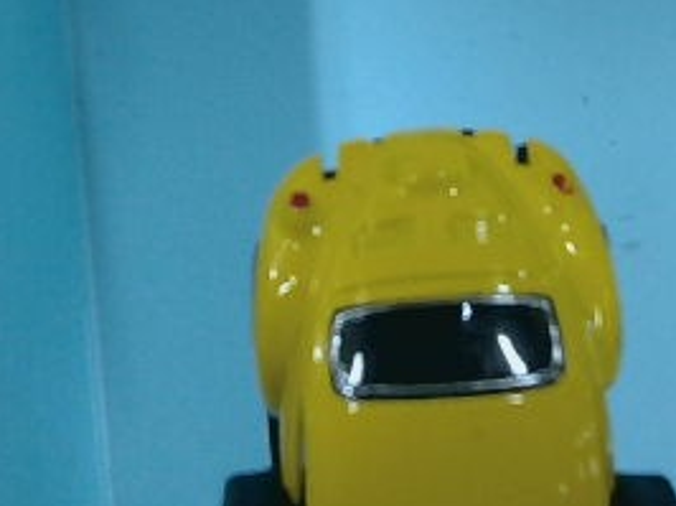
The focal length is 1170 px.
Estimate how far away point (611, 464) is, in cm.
13.8
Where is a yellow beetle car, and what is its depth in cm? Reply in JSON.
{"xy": [438, 308], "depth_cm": 13.3}
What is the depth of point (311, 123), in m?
0.286
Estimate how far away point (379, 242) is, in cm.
13.8
